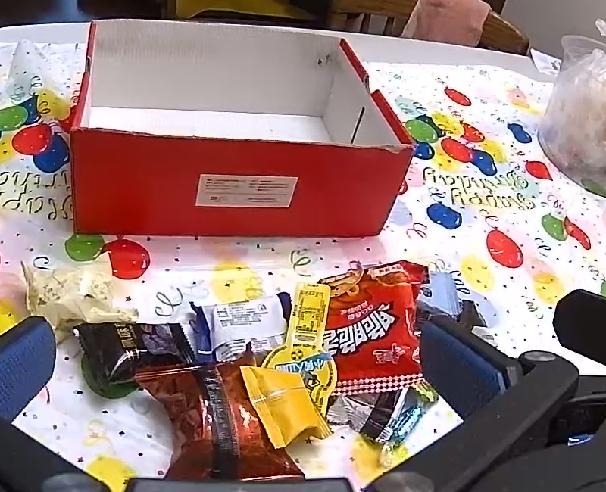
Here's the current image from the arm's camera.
Q: Camera-to-worktop at 510,226 range? No need to be exact.
A: 24 in
Q: distance camera pixel 603,79
No need to be exact.
A: 26 in
Q: Find which of the open red box at 237,166 and pixel 379,54 lies farther from the camera.
A: pixel 379,54
Q: I want the one farther from the camera, pixel 493,44 or pixel 32,228.
A: pixel 493,44
